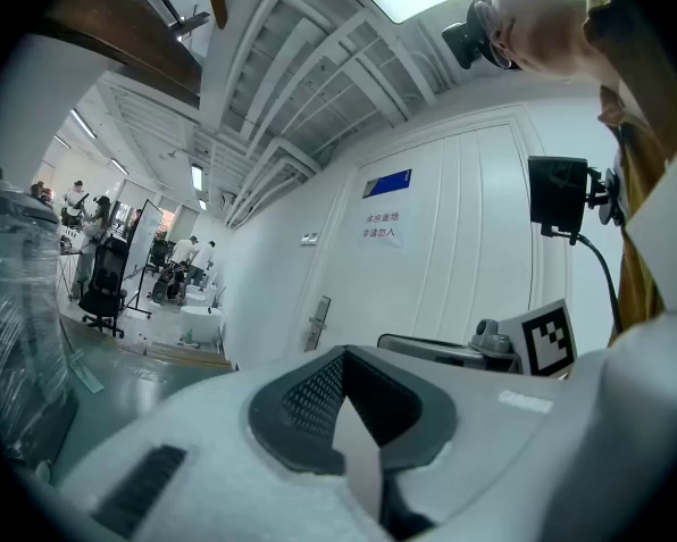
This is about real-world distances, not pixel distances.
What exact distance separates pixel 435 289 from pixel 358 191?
2.464ft

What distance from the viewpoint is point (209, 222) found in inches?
154.87

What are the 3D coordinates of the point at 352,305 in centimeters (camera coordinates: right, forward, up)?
(6.3, 75.5, -15.3)

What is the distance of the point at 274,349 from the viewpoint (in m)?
1.12

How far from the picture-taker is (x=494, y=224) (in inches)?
16.74

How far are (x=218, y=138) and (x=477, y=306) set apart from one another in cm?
249.8

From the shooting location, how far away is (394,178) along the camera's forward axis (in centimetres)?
79.9

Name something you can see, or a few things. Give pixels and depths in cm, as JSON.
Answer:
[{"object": "lock plate", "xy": [312, 320], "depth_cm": 89.5}]

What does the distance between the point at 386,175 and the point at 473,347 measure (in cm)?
94.6

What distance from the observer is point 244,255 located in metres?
2.71

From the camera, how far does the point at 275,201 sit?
2365 millimetres

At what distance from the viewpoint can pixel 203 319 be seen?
2175mm

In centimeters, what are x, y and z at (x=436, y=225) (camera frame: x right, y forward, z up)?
(36.7, 57.7, 16.9)

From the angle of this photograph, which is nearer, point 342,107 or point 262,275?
point 342,107

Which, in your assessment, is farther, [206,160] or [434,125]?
[206,160]

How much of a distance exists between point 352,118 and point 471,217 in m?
1.35

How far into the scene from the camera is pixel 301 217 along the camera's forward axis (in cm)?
146.0

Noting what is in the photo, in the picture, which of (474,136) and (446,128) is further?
(446,128)
